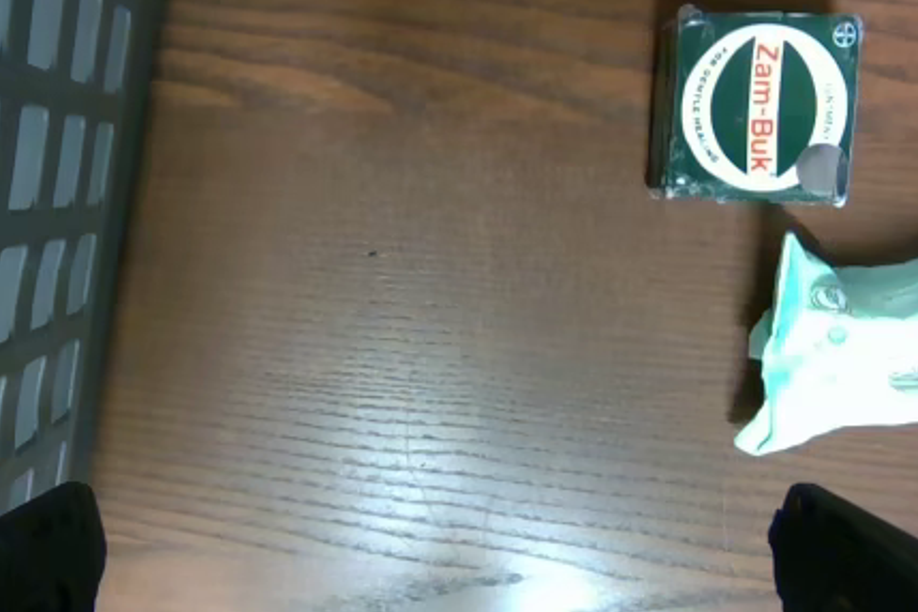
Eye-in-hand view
Robot, how far are your fingertips from the green Zam-Buk tin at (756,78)? Reply in plain English.
Answer:
From the end effector fingertips to the green Zam-Buk tin it is 20.3 cm.
